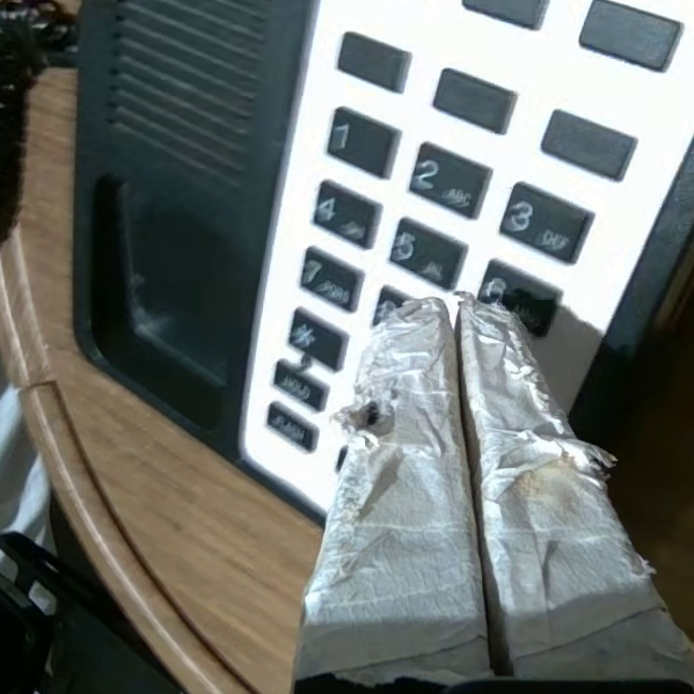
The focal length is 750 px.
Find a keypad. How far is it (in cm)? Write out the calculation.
Pixel: (447, 181)
Endpoints: (413, 166), (483, 195)
Apparent size = √((483 − 413)² + (195 − 166)²) = 76 px
True size ≈ 1.4 cm
Depth = focal length × true size / apparent size = 750 × 1.4 / 76 = 13.8 cm
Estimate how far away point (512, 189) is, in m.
0.126
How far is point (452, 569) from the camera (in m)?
0.076
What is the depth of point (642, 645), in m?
0.070
